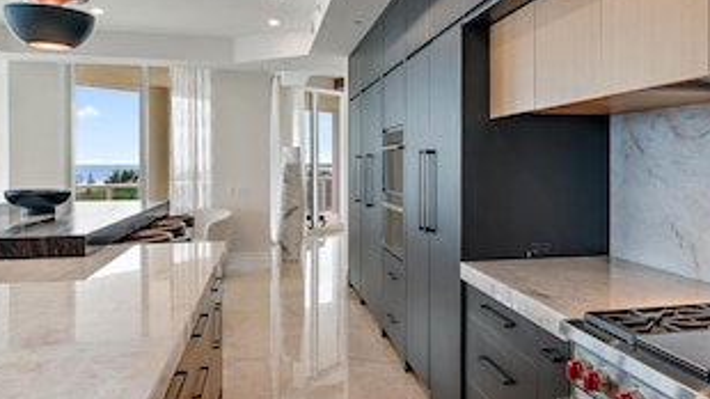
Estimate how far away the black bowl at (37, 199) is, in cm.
359.4
